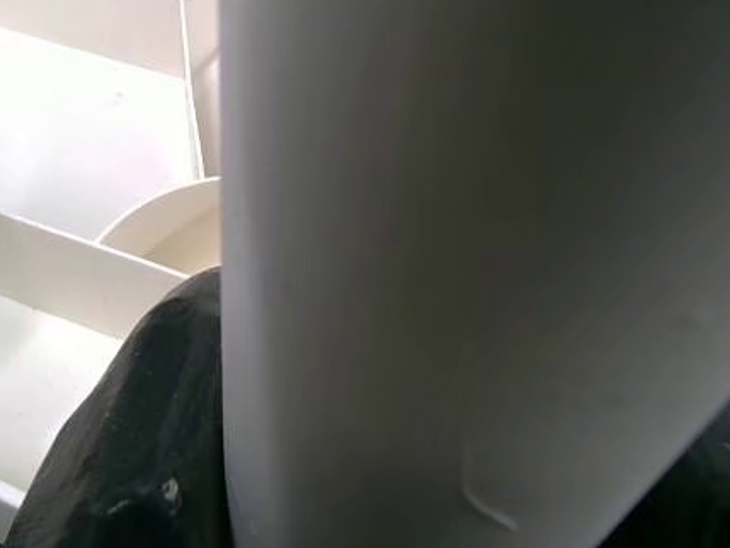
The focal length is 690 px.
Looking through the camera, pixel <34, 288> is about 16.6cm away.
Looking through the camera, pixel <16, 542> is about 5.6cm away.
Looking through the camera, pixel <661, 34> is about 4.7cm away.
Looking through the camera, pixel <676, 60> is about 4.8cm away.
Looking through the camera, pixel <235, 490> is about 6.3cm away.
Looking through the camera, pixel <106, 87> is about 21.9cm away.
